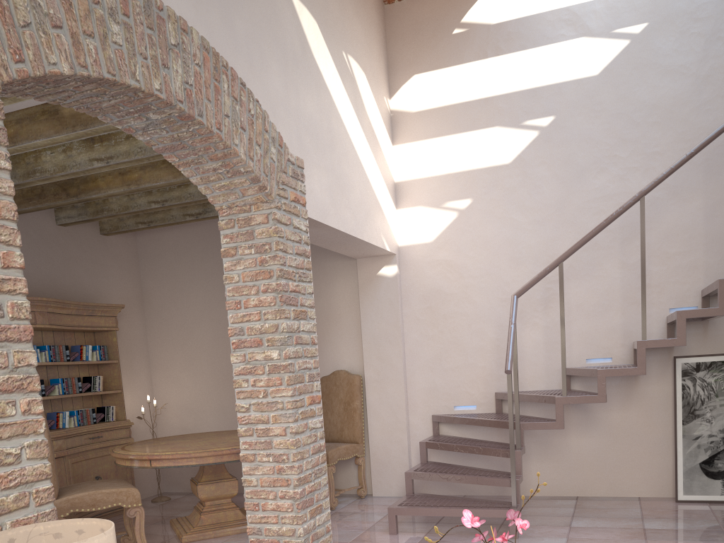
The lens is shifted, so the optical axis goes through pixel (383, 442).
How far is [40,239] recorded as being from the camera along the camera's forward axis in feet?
18.6

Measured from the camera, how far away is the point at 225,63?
3237mm

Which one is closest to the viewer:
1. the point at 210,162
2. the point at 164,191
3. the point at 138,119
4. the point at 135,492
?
the point at 138,119

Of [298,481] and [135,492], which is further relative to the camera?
[135,492]

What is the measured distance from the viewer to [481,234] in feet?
18.4

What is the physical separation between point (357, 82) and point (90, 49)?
119 inches

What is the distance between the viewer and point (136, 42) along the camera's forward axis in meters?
2.64

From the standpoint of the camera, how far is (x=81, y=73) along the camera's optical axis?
7.73 feet

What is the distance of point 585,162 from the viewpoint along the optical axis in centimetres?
524

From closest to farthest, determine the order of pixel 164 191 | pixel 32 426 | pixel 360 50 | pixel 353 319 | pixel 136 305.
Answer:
pixel 32 426, pixel 360 50, pixel 164 191, pixel 353 319, pixel 136 305

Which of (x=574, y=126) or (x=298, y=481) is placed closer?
(x=298, y=481)

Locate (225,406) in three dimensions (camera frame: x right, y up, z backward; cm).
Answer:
(-166, 38, -672)

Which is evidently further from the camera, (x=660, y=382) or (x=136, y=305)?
(x=136, y=305)

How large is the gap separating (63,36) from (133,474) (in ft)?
14.8

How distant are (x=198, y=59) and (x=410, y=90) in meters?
3.11

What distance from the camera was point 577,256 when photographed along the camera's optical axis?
536 centimetres

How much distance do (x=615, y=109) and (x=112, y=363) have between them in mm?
4918

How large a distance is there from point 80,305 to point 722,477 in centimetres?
559

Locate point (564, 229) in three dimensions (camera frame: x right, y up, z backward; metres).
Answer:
(1.51, 1.79, -5.36)

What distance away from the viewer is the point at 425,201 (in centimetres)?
572

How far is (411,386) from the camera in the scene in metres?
6.00

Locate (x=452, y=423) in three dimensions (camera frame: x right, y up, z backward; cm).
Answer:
(63, 17, -592)

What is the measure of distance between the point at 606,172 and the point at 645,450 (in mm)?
2303
